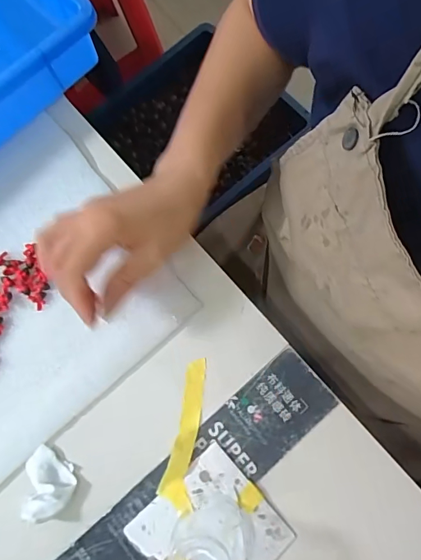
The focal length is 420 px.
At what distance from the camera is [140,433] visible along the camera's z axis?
34.5 cm

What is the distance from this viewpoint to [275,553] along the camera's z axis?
0.310 metres

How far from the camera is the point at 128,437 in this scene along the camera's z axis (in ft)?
1.134

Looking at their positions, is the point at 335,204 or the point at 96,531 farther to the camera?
the point at 96,531

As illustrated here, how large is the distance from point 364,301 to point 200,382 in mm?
155

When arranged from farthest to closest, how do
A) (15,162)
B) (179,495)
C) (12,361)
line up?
(15,162)
(12,361)
(179,495)

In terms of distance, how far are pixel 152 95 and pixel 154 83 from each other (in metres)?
0.028

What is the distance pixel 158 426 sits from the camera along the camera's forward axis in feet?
1.125

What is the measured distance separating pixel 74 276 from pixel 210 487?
187mm

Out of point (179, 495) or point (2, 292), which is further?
point (2, 292)

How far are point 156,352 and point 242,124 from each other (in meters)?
0.206

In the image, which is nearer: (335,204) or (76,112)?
(335,204)

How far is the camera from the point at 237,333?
1.149 ft

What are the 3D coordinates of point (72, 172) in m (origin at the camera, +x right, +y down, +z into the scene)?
(-0.124, -0.098, 0.387)

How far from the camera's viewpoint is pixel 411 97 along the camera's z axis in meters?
0.189

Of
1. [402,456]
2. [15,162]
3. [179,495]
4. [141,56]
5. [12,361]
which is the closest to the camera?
[179,495]

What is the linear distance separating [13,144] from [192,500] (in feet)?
1.136

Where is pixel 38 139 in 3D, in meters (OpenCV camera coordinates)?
(-0.160, -0.132, 0.400)

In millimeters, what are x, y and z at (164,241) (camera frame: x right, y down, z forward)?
(-33, -28, 305)

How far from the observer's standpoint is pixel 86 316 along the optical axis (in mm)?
297

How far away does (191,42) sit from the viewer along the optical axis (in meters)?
1.049

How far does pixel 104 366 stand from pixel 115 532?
12.3cm

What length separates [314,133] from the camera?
0.272 meters
